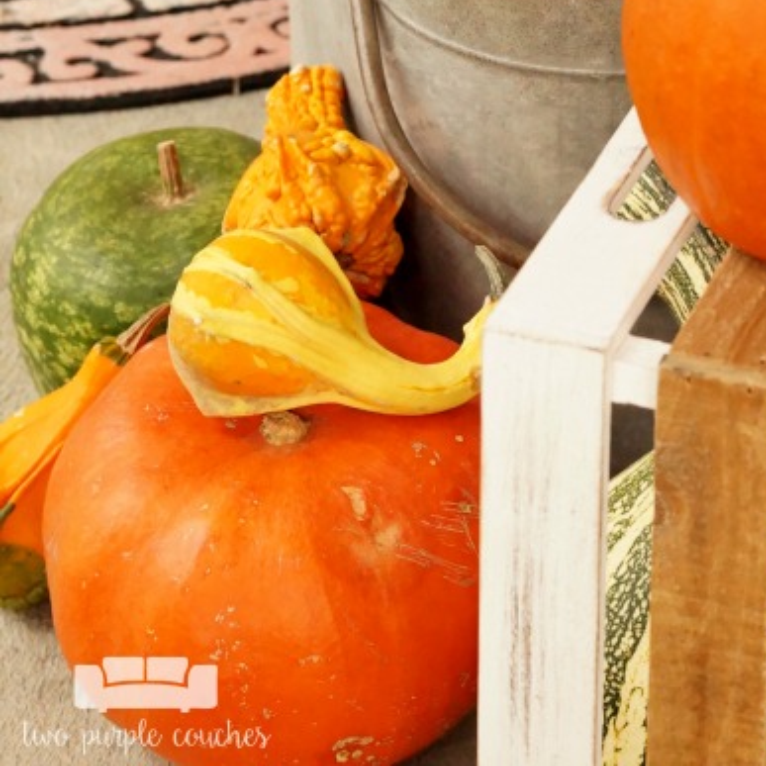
How long would the green pumpkin at (117,240) be if I held it up to a ruler? In meters, please.
0.17
i wonder if the orange squash at (323,179) is wider than 0.2 metres
Yes or no?
No
Need depth of the bucket handle from the camera. In meters, please.
1.87
